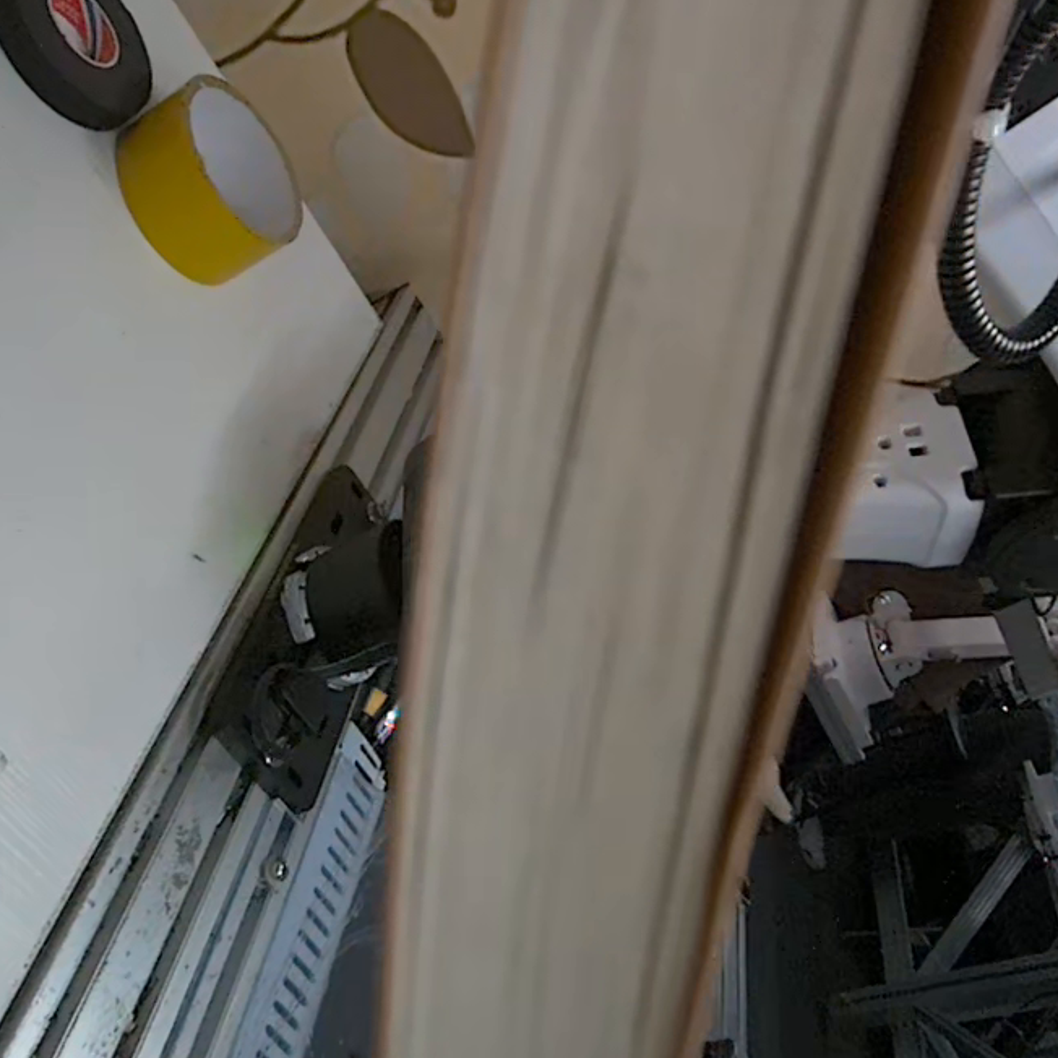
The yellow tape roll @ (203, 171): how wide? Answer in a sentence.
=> Edge to edge, the yellow tape roll @ (203, 171) spans 0.089 m.
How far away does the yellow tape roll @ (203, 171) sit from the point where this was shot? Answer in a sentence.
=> The yellow tape roll @ (203, 171) appears at a camera distance of 0.540 m.
